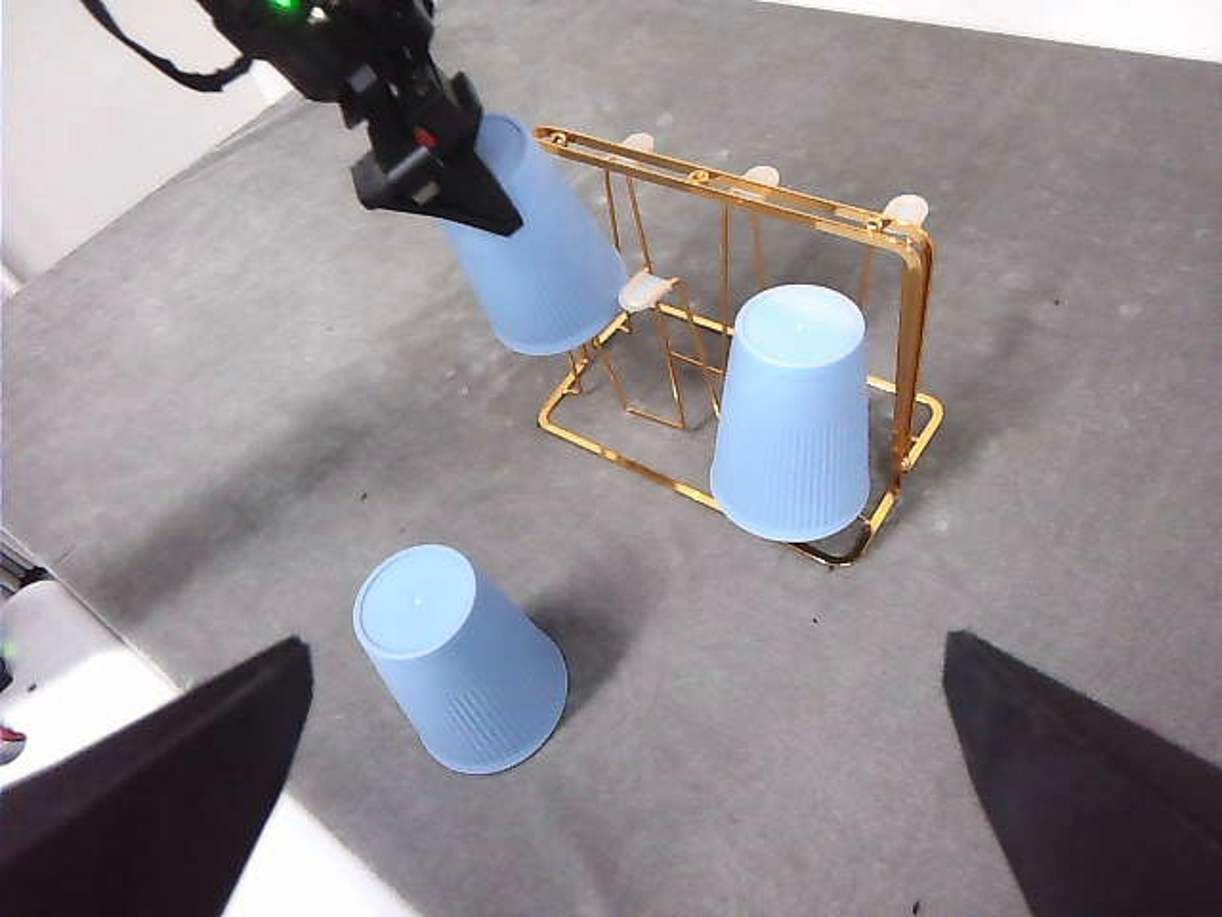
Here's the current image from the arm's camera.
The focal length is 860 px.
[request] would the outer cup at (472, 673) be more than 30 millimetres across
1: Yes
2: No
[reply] 1
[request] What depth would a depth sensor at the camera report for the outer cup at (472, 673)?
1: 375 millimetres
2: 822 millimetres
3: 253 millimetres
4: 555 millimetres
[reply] 1
